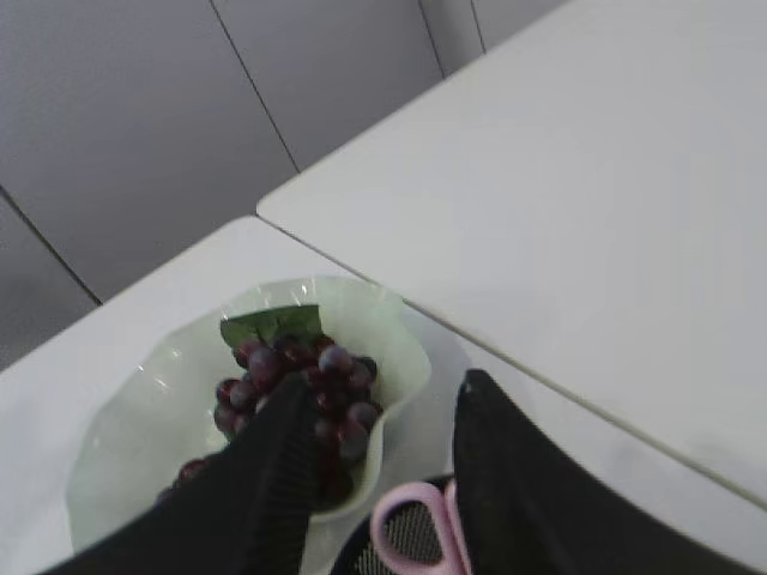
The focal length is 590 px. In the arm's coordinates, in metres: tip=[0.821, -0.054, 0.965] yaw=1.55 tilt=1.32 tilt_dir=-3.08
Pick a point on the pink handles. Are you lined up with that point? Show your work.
Pink handles: pixel (412, 527)
Where the gripper would land if it went straight down: (461, 548)
Error right in the image ≈ -0.016 m
Error up in the image ≈ 0.014 m
Image right, in the arm's axes = (cos(yaw), sin(yaw)) = (cos(1.55), sin(1.55)) = (0.021, 1.000)
Image up, in the arm's axes = (-sin(yaw), cos(yaw)) = (-1.000, 0.021)
Move = error right × image right + error up × image up = -0.016 × (0.021, 1.000) + 0.014 × (-1.000, 0.021) = (-0.014, -0.016) m
Target = tip + move = (0.821, -0.054) + (-0.014, -0.016) = (0.807, -0.070) m
Distance to move = √((-0.014)² + (-0.016)²) = 0.021 m
Lined up (within 0.02 m)? 0.021 ≥ 0.02, so no
